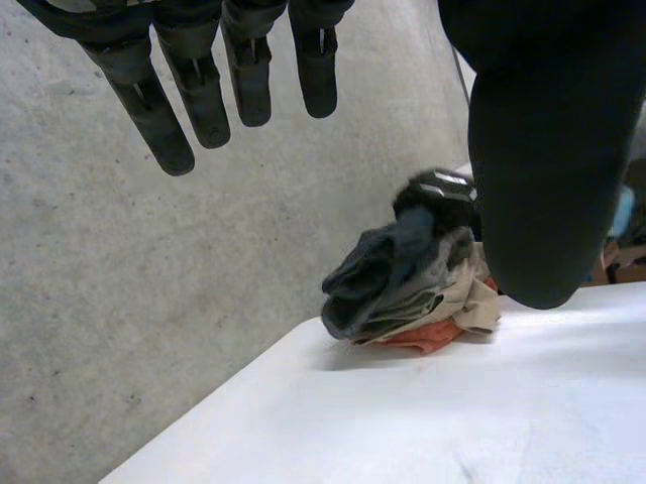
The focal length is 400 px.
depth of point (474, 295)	22.1 in.
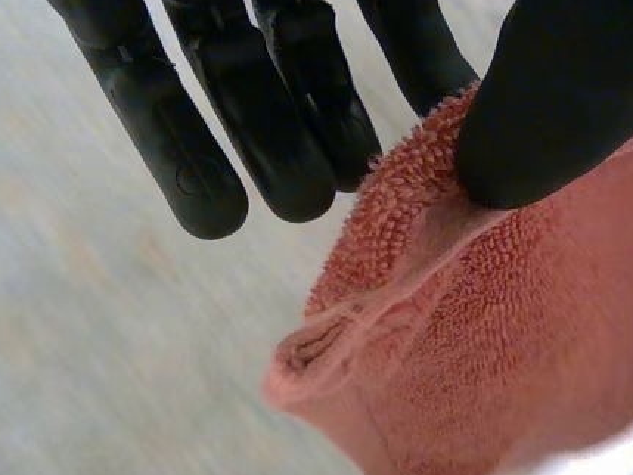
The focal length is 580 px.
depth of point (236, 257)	22.5 in.
